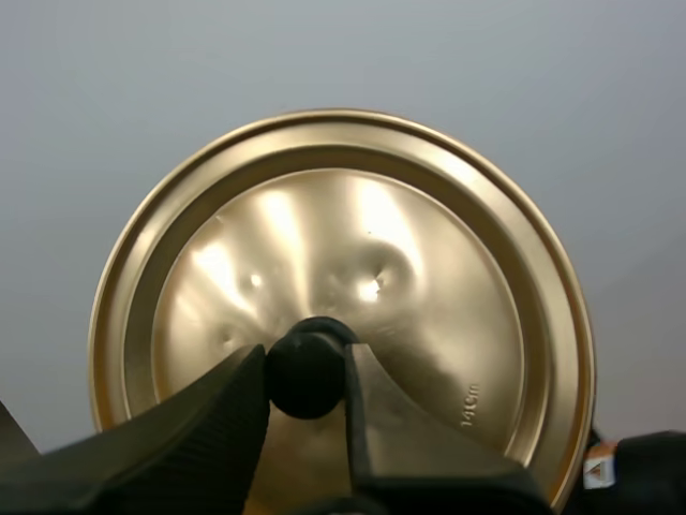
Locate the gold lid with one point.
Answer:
(429, 269)

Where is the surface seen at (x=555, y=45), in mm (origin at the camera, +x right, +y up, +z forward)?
(172, 177, 346)

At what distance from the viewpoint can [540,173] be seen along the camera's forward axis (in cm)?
39.1

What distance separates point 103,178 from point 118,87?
83 millimetres

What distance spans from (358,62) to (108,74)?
202 millimetres

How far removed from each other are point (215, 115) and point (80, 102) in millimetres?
110

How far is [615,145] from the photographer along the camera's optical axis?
1.254 feet

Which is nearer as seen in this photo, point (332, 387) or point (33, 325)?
point (332, 387)

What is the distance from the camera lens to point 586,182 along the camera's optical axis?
15.61 inches

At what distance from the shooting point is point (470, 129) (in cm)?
37.1

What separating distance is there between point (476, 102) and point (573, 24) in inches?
3.80

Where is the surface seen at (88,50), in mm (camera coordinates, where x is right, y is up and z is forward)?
(-207, 162, 326)

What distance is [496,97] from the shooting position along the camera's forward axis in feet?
1.183

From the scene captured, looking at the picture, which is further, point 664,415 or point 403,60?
point 664,415

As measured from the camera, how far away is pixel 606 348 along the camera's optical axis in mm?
482

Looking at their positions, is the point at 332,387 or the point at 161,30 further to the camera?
the point at 161,30

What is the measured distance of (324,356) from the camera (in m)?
0.122

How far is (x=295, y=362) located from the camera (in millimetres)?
122
